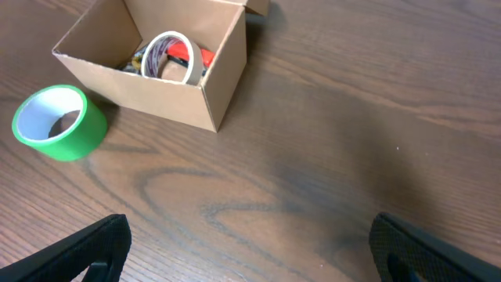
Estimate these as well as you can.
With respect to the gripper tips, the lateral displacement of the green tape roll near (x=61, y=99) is 25.7 cm to the left.
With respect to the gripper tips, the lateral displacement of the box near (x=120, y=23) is 18.7 cm to the left.
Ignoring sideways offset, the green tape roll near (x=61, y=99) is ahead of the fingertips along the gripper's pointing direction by 26.2 cm.
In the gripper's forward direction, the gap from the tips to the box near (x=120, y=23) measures 32.9 cm.
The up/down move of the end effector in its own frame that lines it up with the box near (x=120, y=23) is 7.3 cm up.
